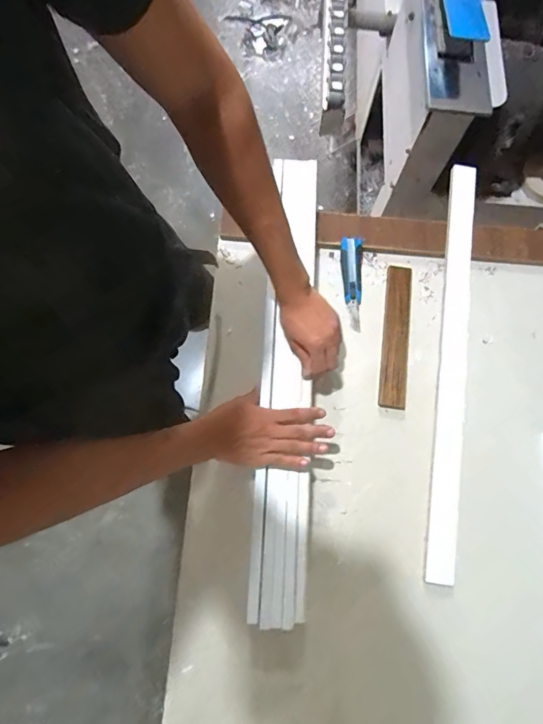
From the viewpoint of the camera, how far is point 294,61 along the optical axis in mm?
1864

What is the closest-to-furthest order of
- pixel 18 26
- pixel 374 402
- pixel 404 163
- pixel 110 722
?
pixel 18 26, pixel 374 402, pixel 404 163, pixel 110 722

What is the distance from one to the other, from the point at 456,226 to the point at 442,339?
8.76 inches

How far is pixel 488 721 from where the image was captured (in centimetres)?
61.5

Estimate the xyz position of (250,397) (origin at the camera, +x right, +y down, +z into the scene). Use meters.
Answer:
(-0.030, 0.055, 0.646)

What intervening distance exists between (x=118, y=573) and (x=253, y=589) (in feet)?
2.98

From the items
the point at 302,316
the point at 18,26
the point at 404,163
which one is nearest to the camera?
the point at 18,26

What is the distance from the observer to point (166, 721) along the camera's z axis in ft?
1.93

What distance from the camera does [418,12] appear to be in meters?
0.91

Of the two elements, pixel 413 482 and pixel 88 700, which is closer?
pixel 413 482

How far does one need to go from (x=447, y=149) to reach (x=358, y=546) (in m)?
0.86

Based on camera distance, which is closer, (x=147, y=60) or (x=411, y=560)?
(x=147, y=60)

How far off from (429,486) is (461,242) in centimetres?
45.3

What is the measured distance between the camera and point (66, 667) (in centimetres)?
128.9

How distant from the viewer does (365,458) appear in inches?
26.66

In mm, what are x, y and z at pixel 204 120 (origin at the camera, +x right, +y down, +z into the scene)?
(-71, -262, 431)

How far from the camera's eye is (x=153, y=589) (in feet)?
4.28

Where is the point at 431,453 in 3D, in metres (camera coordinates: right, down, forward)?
(0.275, 0.154, 0.669)

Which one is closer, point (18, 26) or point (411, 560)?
point (18, 26)

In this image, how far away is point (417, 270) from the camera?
74.7 centimetres

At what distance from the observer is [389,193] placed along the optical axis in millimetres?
1086

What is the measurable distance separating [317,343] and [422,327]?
0.771ft

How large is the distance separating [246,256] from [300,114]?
4.777 ft
